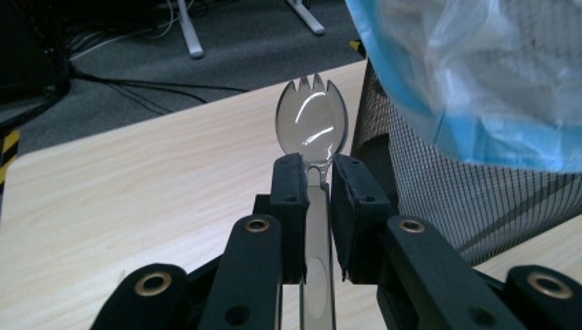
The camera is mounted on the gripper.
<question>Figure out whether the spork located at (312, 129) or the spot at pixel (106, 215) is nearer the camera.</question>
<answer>The spork located at (312, 129)</answer>
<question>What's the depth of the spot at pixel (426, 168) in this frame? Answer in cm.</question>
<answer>Approximately 20.8 cm</answer>
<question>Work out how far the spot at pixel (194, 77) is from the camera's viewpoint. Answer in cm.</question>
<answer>Approximately 150.1 cm</answer>
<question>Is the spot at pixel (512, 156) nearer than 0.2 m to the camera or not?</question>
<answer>Yes</answer>
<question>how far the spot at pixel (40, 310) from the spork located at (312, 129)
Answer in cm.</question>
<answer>Approximately 32.7 cm</answer>
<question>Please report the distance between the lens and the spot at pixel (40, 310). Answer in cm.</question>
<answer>Approximately 27.6 cm</answer>
